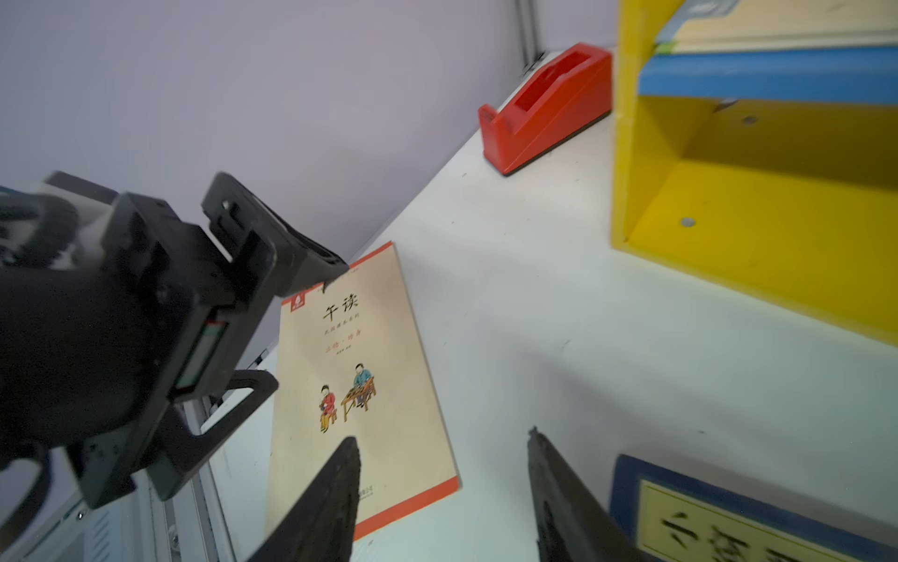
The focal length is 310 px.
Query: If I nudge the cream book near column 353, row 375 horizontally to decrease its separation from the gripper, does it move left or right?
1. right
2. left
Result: 1
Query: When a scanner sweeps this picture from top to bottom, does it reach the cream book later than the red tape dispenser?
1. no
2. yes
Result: 2
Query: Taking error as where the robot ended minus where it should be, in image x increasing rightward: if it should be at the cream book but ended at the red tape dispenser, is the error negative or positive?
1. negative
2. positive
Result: 2
